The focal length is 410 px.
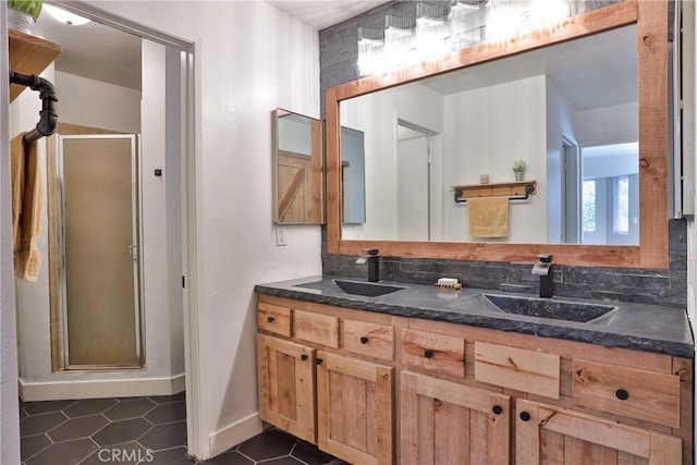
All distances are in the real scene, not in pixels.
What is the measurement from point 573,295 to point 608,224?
0.33 meters

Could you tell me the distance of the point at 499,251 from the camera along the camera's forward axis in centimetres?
195

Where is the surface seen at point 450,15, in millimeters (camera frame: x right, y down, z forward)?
(520, -1107, 2072)

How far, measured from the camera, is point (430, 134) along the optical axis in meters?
2.22

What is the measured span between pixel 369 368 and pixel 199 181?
1.21 meters

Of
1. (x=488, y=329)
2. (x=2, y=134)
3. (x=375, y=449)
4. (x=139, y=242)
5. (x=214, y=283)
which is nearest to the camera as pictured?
(x=2, y=134)

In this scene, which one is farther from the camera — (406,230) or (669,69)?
(406,230)

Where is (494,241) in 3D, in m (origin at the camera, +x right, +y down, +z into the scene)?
(0.71, 0.04, 1.97)

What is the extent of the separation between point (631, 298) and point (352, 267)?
143 centimetres

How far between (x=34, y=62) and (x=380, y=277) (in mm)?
1880

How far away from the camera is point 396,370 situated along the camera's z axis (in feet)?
5.56

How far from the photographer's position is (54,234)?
9.38ft

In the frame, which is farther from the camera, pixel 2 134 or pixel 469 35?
pixel 469 35

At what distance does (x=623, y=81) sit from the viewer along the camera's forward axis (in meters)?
1.62

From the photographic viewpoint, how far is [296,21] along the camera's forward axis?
8.26 ft

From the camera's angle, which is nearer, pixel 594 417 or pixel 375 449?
pixel 594 417

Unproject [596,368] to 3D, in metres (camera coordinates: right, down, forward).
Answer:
(0.75, 0.41, 1.23)

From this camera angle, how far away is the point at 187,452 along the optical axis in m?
2.09

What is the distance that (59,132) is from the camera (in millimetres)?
3486

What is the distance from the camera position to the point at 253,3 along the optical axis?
2.27 meters

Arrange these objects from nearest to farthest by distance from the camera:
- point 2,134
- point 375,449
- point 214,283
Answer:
point 2,134, point 375,449, point 214,283

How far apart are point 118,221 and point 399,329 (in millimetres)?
2398

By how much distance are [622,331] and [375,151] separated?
5.34 ft
